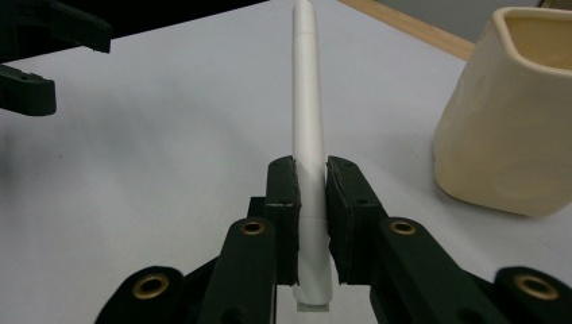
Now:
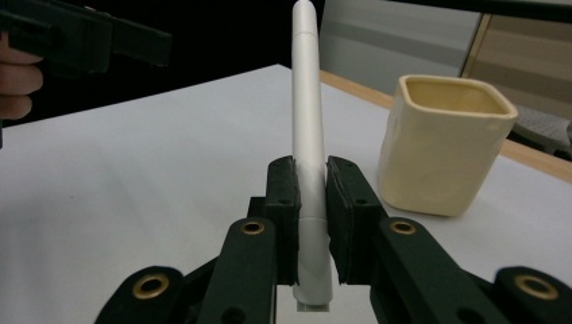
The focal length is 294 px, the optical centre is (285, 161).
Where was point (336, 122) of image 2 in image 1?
[381, 69]
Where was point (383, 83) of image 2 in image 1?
[434, 14]
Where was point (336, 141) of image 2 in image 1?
[380, 95]
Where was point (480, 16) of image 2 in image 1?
out of view
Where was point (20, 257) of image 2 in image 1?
out of view
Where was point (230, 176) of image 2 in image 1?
[244, 137]
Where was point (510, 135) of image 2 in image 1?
out of view
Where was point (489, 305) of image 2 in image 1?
on the gripper
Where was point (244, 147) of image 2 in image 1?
[264, 100]
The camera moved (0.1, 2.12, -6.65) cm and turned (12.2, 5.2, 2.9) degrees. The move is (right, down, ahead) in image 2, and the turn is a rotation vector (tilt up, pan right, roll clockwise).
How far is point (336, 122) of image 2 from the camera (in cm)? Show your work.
Match in image 1: (381, 69)
Lens distortion: small
Corrected for the turn = (381, 69) rotated by (-12.2, -5.2, -2.9) degrees = (346, 132)
Shift in x = 346 − 336 = 10 px
Pixels from centre = 346 − 285 = 61 px
Depth = (focal length × move right − pixels from centre × move ahead) ÷ shift = (294 × 0.1 − 61 × (-6.65)) ÷ 10 = (29.4 − (-405.65)) ÷ 10 = 435.05 ÷ 10 = 43.5 cm
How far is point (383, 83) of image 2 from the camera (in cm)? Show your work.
Match in image 1: (434, 14)
Lens distortion: small
Corrected for the turn = (434, 14) rotated by (-12.2, -5.2, -2.9) degrees = (387, 84)
Shift in x = 387 − 383 = 4 px, too small to triangulate
Estimated depth ≈ 160.9 cm
